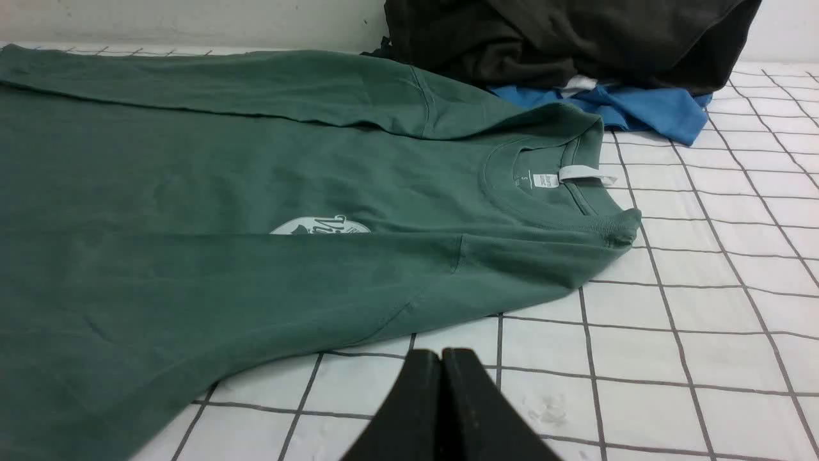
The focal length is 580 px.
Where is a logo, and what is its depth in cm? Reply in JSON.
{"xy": [308, 225], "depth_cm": 42.1}
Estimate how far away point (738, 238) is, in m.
0.407
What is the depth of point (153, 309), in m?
0.344
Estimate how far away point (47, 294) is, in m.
0.361
